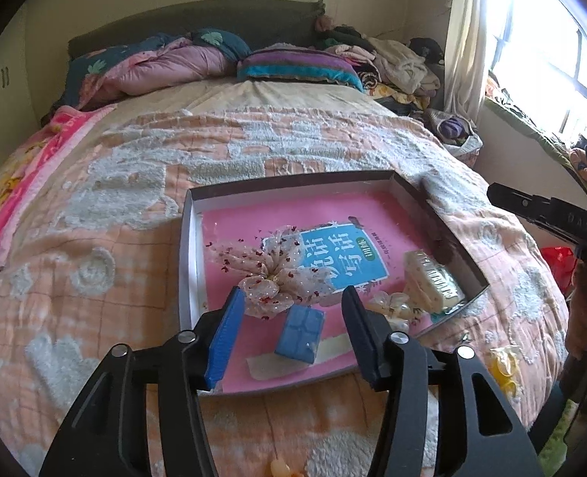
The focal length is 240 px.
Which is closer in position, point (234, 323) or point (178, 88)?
point (234, 323)

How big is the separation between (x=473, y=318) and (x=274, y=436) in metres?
0.242

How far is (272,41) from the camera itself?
1.321 m

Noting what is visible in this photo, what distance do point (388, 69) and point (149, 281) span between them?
176.1 cm

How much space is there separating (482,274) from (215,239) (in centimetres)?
31.1

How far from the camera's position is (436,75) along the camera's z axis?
1.227m

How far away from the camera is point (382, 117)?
0.598m

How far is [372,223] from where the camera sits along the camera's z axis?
0.296 meters

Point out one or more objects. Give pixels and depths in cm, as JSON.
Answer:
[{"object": "cream flower clip", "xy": [391, 305], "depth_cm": 18.5}, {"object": "sheer spotted bow", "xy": [269, 267], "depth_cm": 20.2}, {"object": "peach quilt", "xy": [138, 229], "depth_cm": 24.8}, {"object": "small blue box", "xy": [301, 334], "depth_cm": 16.7}, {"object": "pale wrapped packet", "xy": [429, 282], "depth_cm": 19.3}, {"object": "shallow box tray", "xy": [292, 179], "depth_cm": 29.6}]

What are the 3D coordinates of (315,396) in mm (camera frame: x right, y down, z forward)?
(18, 124, 154)

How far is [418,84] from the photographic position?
120.6 cm

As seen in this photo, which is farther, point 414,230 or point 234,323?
point 414,230

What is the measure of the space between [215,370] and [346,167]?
389 millimetres

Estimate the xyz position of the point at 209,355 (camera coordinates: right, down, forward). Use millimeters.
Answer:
(-28, 39, 68)

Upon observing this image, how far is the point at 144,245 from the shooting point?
23.3cm

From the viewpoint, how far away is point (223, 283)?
218 mm

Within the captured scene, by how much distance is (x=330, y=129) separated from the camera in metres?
0.514

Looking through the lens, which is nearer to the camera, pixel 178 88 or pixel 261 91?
pixel 261 91
